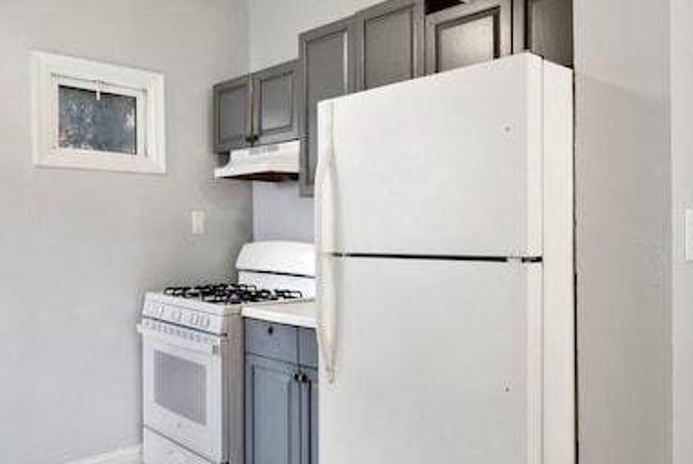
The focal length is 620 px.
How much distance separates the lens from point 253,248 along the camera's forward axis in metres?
3.57

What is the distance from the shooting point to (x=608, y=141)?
1.59 meters

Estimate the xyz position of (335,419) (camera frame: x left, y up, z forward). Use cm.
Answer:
(3, -61, 201)

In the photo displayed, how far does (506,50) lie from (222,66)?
6.82 ft

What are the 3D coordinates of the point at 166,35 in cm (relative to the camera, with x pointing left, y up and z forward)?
(100, 109, 347)

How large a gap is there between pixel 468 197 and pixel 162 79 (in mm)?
2365

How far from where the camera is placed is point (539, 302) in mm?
1551

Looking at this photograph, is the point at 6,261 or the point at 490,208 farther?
the point at 6,261

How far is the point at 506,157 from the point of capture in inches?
61.1

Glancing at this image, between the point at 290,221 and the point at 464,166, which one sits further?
the point at 290,221

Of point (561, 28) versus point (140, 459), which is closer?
point (561, 28)

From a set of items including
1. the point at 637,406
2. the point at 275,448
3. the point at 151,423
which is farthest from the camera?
the point at 151,423

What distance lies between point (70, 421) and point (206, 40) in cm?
220

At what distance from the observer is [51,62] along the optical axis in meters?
3.05

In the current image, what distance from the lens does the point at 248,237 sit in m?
3.78

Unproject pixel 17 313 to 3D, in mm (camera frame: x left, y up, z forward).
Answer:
(1555, -388, 2938)

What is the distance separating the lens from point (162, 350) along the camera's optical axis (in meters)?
3.09

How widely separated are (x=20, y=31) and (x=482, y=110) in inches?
95.2

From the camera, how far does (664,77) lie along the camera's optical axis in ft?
4.85

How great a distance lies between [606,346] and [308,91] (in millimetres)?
1833

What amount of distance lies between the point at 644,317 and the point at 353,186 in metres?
0.91

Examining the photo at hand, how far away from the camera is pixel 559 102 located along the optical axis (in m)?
1.63

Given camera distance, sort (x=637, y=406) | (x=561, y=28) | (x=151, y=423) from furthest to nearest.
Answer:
(x=151, y=423) > (x=561, y=28) > (x=637, y=406)
